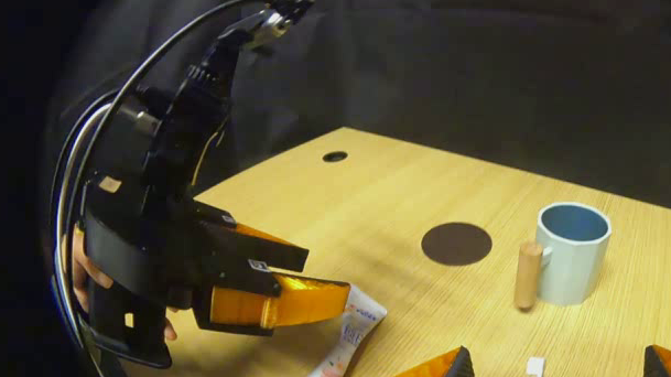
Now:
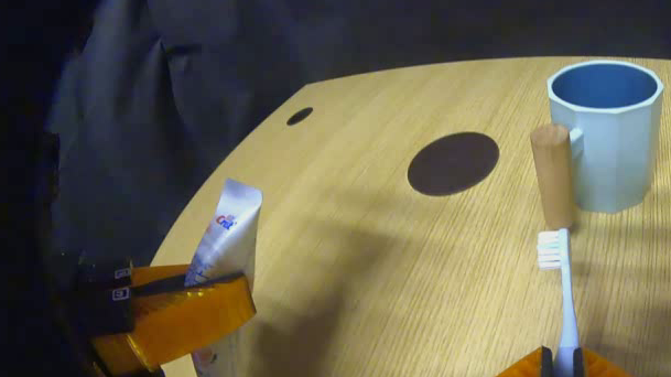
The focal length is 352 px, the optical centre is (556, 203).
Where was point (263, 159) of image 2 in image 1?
[299, 180]
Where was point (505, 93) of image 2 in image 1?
[506, 201]
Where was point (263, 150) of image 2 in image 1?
[299, 173]
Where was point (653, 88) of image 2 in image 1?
[605, 232]
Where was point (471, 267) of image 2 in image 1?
[464, 315]
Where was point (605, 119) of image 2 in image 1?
[568, 247]
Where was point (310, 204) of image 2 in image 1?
[340, 236]
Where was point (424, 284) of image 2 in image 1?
[429, 319]
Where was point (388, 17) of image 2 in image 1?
[438, 105]
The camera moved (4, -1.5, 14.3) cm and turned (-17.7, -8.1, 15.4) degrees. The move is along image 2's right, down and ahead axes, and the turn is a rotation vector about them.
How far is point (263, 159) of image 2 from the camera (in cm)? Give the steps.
Same point in image 1: (299, 180)
Lens distortion: too large to triangulate
Estimated depth ≈ 39.6 cm
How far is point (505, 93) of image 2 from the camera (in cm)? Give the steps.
Same point in image 1: (506, 201)
Lens distortion: too large to triangulate
Estimated depth ≈ 41.0 cm
